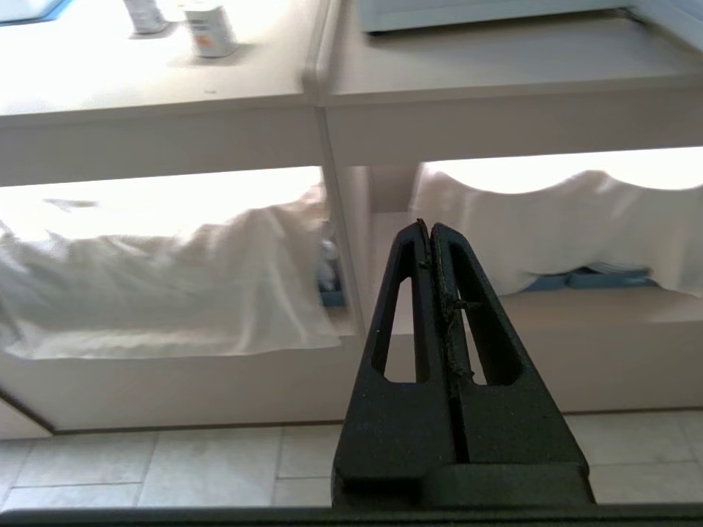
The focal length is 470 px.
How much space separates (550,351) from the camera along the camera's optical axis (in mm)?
930

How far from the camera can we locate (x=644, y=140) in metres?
0.554

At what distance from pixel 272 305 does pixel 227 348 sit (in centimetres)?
13.1

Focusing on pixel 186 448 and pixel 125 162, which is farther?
pixel 186 448

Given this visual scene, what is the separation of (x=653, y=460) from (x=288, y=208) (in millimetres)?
1017

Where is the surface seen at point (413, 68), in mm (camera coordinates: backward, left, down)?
(-555, -73, -230)

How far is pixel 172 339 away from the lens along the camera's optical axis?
95.6 centimetres

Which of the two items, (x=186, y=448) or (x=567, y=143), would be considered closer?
(x=567, y=143)

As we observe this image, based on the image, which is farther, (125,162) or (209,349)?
(209,349)

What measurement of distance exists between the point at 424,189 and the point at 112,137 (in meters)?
0.507

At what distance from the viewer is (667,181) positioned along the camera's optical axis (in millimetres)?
735

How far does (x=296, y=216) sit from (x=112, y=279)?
386mm

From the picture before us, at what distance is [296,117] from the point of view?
1.854 feet

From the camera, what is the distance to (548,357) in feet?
3.098

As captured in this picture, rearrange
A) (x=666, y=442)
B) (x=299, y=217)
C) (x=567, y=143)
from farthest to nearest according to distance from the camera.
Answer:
(x=666, y=442), (x=299, y=217), (x=567, y=143)

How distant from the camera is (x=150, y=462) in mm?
1227

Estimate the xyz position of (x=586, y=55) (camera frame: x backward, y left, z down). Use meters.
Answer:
(-0.536, -0.277, -0.246)

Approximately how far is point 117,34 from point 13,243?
47.7cm

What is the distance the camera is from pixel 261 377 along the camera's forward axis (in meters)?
1.041

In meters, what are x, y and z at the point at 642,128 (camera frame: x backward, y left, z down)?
(-0.541, -0.349, -0.163)

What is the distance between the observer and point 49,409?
118.5 cm

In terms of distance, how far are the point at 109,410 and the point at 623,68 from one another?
49.36 inches

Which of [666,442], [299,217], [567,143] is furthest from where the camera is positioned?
[666,442]
